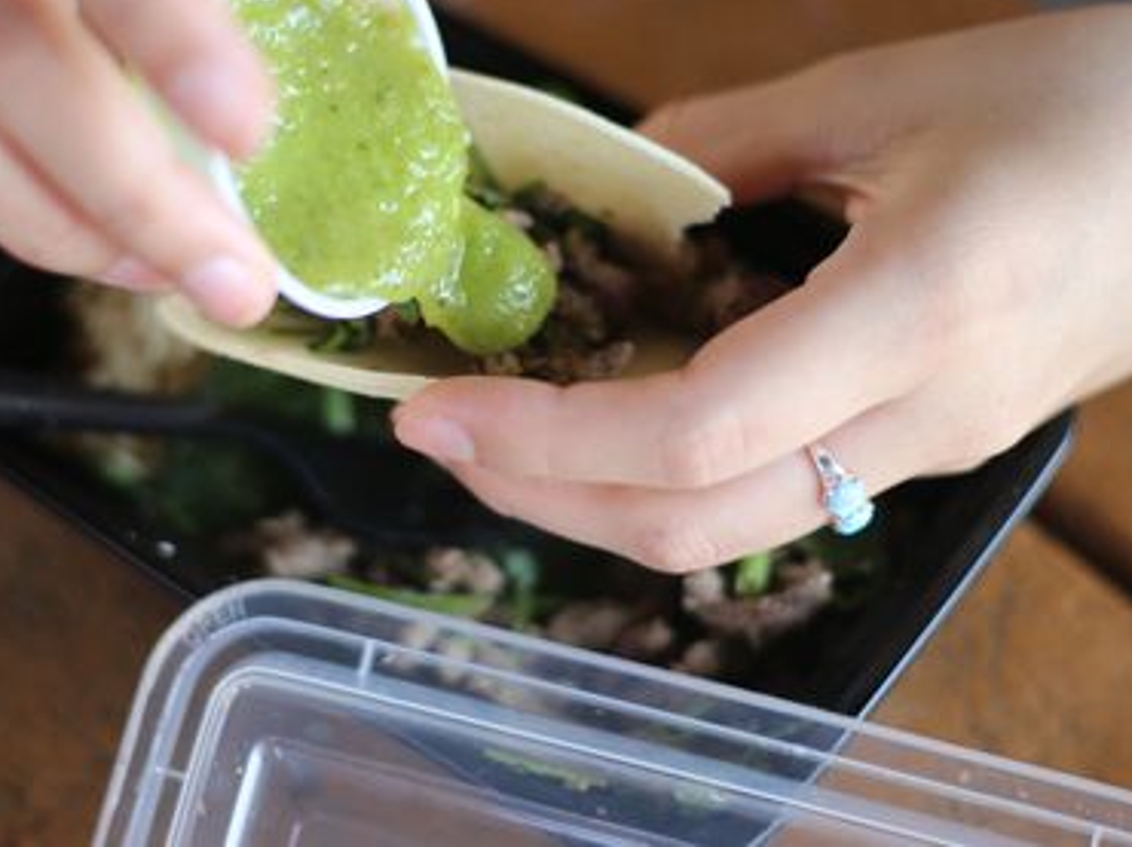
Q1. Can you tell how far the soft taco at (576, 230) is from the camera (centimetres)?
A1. 46.2 cm

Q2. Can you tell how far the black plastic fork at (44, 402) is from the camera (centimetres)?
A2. 47.0 cm

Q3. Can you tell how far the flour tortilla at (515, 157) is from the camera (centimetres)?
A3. 46.1 cm

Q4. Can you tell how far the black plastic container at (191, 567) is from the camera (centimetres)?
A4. 46.1 cm

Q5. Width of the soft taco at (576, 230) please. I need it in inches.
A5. 2.3 in

